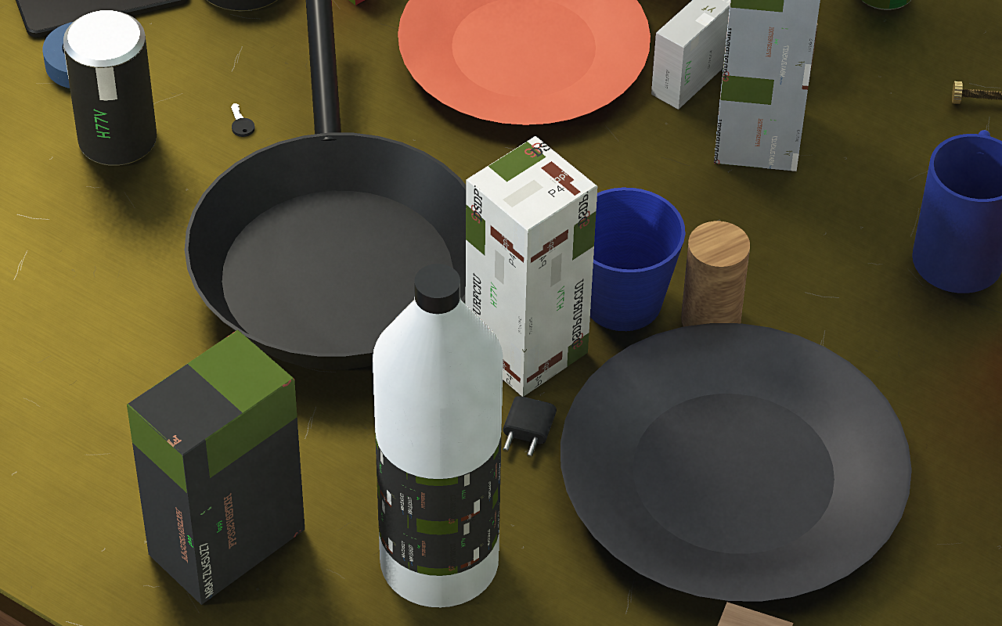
Quick one: depth of the mug at x=961, y=215? Answer: Roughly 2.12 meters
does the camera sit more than 1 meter from the cup at x=638, y=246 Answer: Yes
Given 3.7 meters, is the pan at x=324, y=231 nearer the camera than that? Answer: Yes
The spot at x=956, y=419: more than 1.4 meters from the lens or not? Answer: Yes
